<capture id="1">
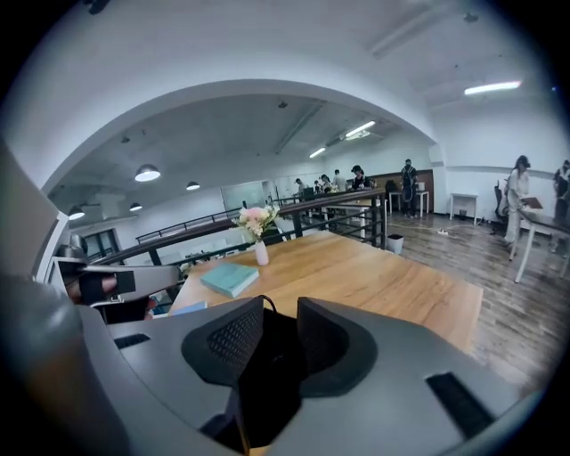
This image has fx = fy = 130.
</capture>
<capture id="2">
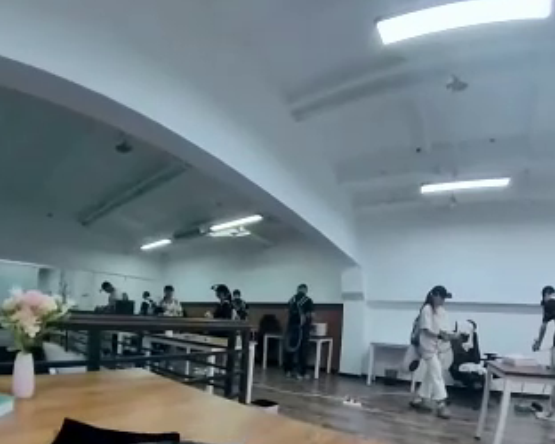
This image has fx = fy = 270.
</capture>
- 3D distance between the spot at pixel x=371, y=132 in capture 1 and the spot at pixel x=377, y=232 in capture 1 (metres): 4.1
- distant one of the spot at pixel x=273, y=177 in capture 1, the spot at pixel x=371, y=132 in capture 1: spot at pixel x=273, y=177 in capture 1
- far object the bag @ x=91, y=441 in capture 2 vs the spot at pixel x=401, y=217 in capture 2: spot at pixel x=401, y=217 in capture 2
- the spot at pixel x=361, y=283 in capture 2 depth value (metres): 5.0
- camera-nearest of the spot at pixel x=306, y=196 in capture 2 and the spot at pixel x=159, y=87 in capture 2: spot at pixel x=159, y=87 in capture 2
